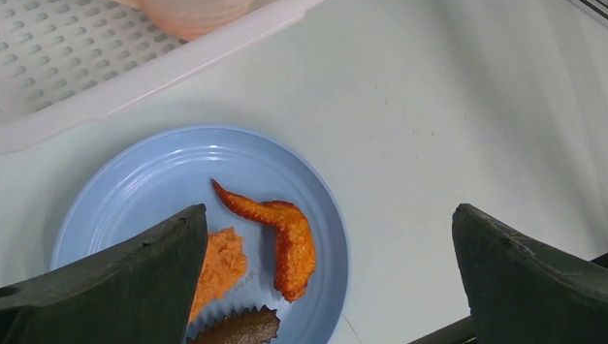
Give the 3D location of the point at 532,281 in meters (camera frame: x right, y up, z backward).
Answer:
(0.049, -0.024, -0.087)

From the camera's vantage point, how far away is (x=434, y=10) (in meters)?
0.452

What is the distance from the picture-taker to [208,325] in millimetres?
296

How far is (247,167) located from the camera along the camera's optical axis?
0.330m

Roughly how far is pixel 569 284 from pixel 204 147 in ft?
0.898

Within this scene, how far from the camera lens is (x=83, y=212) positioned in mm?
271

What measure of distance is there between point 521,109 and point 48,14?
1.548 ft

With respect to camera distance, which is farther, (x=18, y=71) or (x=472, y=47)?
(x=472, y=47)

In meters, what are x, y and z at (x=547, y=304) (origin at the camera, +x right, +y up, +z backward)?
(0.049, -0.027, -0.081)

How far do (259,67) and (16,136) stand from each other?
203mm

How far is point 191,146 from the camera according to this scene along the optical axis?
31.1cm

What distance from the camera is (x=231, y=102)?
13.57 inches

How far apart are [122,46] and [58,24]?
0.139 ft

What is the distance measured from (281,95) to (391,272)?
0.604ft

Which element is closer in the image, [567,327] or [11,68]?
[567,327]

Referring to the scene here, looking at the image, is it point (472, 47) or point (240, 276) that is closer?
point (240, 276)

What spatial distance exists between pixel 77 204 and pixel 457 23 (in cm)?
41.6

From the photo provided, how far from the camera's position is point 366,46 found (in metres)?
0.406

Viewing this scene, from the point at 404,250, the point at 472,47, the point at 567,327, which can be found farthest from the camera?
the point at 472,47

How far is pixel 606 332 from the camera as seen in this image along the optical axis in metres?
0.063

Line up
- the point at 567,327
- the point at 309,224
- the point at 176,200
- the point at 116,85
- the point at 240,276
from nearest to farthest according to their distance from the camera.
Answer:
the point at 567,327 < the point at 116,85 < the point at 240,276 < the point at 176,200 < the point at 309,224

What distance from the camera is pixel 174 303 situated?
121mm

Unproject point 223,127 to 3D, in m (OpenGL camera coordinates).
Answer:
(-0.059, 0.033, -0.310)
